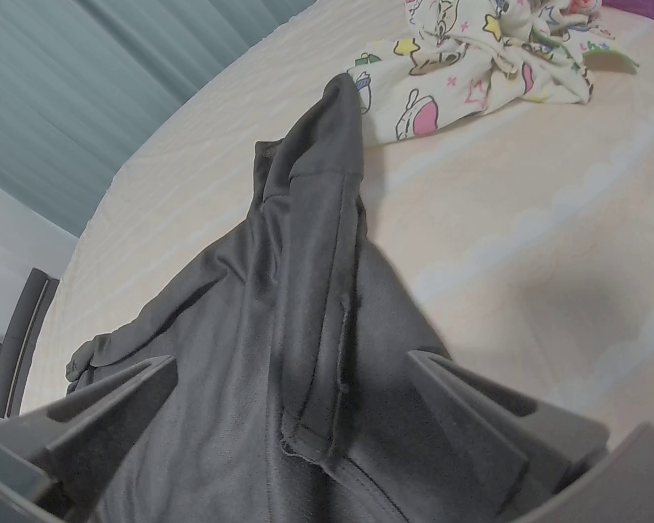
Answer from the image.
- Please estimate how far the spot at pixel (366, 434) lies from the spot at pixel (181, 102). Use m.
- 1.648 metres
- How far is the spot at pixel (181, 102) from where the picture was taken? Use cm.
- 113.8 centimetres
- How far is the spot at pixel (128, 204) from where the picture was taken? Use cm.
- 52.9 centimetres
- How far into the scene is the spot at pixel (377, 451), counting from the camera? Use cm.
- 10.3 centimetres
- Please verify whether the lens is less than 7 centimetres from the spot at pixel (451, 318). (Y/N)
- N
